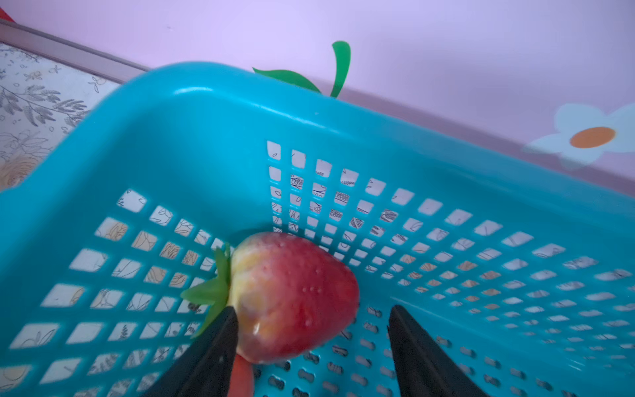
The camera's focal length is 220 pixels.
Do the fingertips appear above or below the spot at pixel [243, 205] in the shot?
In the shot, the fingertips are below the spot at pixel [243, 205].
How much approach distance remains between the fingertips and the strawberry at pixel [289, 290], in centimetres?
I'd say 1.2 cm.
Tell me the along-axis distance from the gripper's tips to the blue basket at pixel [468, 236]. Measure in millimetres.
About 9 mm along the axis.
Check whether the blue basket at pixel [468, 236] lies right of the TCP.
yep
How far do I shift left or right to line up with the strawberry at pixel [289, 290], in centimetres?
I'd say 1.0 cm left.
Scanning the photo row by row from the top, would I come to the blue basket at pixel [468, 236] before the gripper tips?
Yep.
